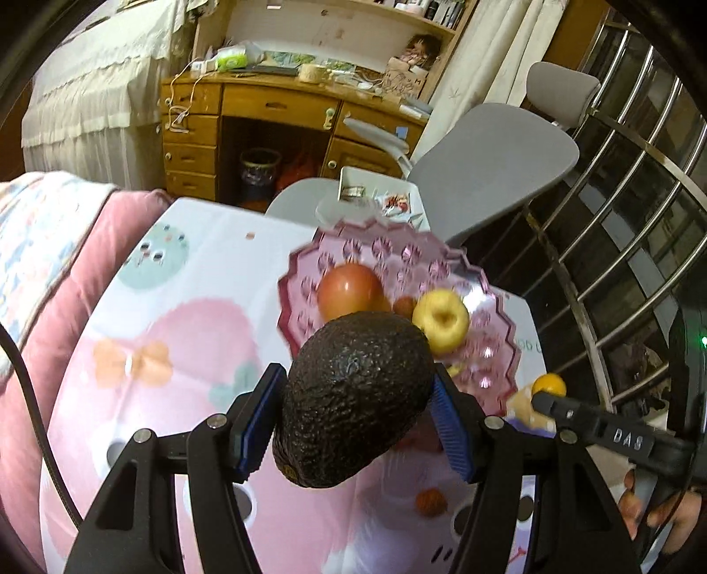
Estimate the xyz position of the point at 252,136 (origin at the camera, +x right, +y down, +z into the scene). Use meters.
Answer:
(-0.554, -0.908, 1.247)

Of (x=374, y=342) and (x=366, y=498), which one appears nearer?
(x=374, y=342)

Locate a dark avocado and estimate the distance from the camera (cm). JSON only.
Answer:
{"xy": [354, 398], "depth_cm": 8.3}

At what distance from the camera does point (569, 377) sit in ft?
1.34

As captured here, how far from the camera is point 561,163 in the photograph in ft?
1.07

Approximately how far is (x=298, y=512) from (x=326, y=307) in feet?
0.63

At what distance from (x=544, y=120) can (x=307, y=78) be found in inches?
33.65

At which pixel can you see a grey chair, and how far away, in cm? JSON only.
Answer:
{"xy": [486, 164], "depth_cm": 50.4}

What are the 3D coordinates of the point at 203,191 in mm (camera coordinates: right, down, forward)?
(-733, -535, 1127)

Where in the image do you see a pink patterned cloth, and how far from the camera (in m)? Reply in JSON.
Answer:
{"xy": [186, 336], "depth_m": 0.246}

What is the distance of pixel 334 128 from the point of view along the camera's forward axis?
89.9 centimetres

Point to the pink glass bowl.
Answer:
(482, 353)

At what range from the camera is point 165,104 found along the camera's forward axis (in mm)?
735

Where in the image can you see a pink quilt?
(96,254)

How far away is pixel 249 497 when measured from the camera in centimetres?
17.7

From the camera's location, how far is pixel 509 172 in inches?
17.05

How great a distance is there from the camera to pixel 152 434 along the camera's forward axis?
61 millimetres

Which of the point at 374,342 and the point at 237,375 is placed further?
the point at 237,375

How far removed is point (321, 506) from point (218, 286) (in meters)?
0.26

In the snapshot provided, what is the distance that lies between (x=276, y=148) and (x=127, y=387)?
1.48m

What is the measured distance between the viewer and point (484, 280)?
0.33 meters

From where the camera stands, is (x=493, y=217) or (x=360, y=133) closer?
(x=493, y=217)
